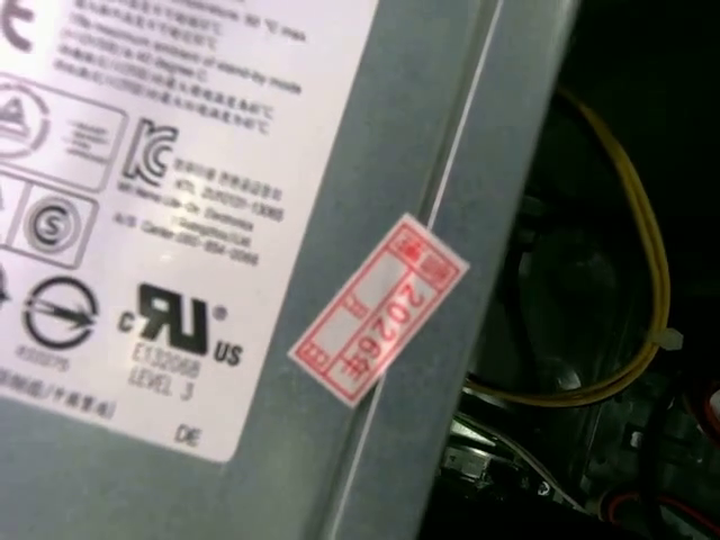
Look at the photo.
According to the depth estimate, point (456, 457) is 17.6 cm from the camera.
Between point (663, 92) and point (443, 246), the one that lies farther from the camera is point (663, 92).
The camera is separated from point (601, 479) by 18.3 cm.
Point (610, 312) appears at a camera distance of 19.2 cm.
